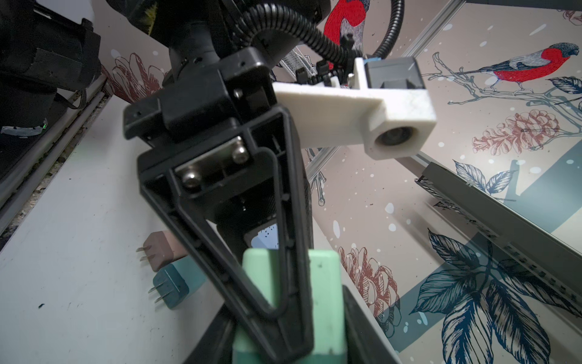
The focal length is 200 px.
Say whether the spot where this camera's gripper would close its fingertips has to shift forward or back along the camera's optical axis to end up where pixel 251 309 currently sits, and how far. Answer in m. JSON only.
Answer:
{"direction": "back", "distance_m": 0.022}

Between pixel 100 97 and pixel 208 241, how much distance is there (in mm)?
567

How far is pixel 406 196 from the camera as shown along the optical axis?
674 mm

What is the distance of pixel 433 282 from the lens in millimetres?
552

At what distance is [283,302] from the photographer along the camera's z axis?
0.232 feet

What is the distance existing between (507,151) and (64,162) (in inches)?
37.17

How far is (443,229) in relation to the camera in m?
0.582

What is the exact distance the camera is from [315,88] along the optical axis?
10.4 cm

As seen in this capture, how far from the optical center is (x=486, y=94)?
0.625 meters

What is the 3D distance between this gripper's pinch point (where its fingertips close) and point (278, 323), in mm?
24

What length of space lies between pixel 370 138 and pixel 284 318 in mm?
98

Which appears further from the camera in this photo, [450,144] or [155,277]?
[450,144]

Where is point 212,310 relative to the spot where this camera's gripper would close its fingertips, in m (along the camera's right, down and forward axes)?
(-0.102, 0.112, 0.176)

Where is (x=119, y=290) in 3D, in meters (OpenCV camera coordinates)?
(-0.180, 0.111, 0.216)

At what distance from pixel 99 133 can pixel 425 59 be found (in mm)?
1021

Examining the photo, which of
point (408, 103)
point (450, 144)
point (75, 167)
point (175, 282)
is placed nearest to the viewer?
point (408, 103)

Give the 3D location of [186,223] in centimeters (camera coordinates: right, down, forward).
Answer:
(-4.1, 1.7, 8.1)

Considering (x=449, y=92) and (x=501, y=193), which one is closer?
(x=501, y=193)

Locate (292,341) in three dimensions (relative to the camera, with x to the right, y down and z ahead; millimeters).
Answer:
(1, 51, 68)

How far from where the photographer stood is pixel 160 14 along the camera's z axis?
0.465ft

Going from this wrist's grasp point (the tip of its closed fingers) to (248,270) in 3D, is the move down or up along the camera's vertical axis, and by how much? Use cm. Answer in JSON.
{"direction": "up", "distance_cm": 1.7}

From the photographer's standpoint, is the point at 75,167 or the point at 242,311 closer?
the point at 242,311

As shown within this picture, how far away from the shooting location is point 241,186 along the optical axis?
0.089 m

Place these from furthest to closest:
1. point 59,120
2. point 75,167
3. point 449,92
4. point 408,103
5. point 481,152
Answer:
point 449,92, point 481,152, point 59,120, point 75,167, point 408,103

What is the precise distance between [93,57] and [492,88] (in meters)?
0.940

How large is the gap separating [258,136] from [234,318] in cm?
6.6

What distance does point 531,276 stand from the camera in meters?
0.450
